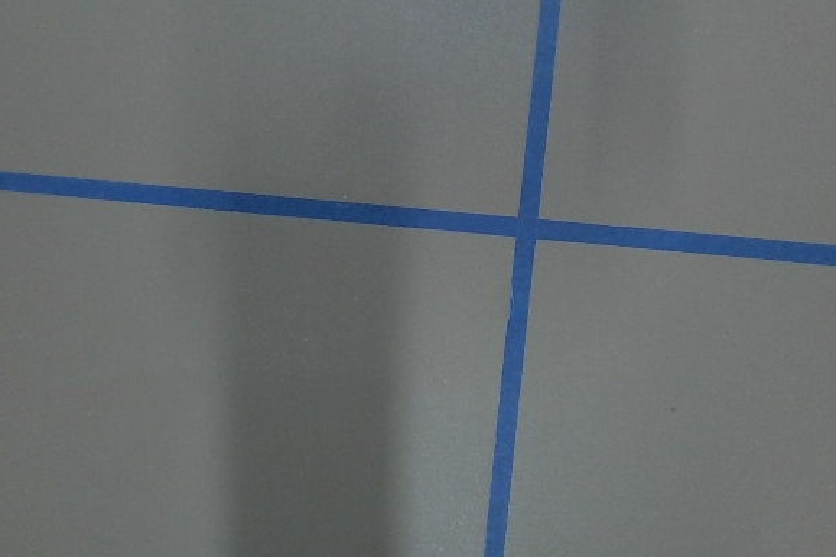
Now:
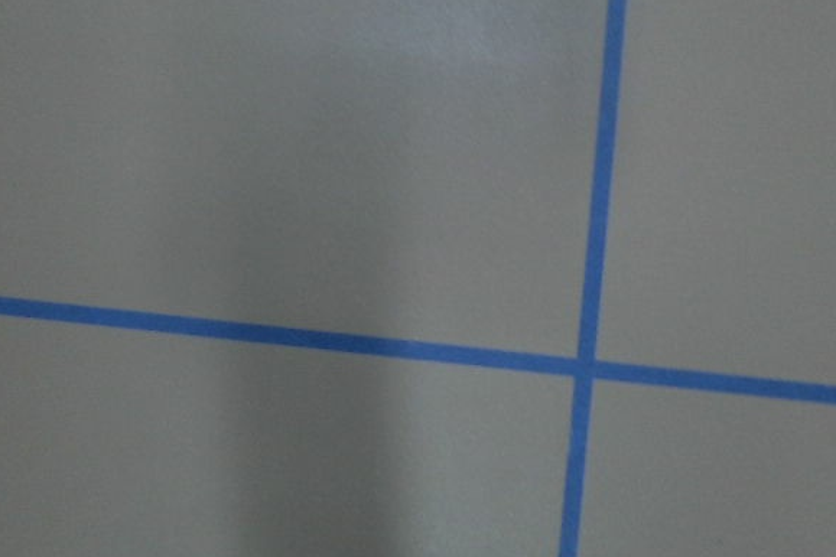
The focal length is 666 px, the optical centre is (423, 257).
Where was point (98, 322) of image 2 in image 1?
[9, 188]
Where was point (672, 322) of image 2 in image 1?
[626, 178]
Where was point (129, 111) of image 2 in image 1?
out of view
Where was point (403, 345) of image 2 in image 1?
[331, 208]
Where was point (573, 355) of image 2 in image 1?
[515, 215]
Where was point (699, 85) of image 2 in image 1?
out of view
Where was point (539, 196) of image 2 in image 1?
[477, 40]
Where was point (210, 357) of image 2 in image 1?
[126, 223]
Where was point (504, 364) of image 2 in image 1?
[441, 227]
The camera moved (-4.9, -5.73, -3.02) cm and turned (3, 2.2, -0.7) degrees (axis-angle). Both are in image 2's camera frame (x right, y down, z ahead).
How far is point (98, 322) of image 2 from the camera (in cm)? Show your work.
In image 1: (9, 188)
Lens distortion: small
Corrected for the turn = (9, 188) rotated by (-3, -2.2, 0.7) degrees = (-25, 216)
Shift in x = -25 - 98 = -123 px
Pixels from centre = -25 - 423 = -448 px
Depth = (focal length * move right - pixels from centre * move ahead) / shift = (666 * (-4.9) - (-448) * (-3.02)) / (-123) = (-3263.4 - 1352.96) / (-123) = -4616.36 / (-123) = 37.5 cm
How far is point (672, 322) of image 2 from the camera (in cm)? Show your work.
In image 1: (626, 178)
Lens distortion: small
Corrected for the turn = (626, 178) rotated by (-3, -2.2, 0.7) degrees = (598, 216)
Shift in y = 216 - 322 = -106 px
Pixels from centre = 216 - 257 = -41 px
Depth = (focal length * move down - pixels from centre * move ahead) / shift = (666 * (-5.73) - (-41) * (-3.02)) / (-106) = (-3816.18 - 123.82) / (-106) = -3940 / (-106) = 37.2 cm
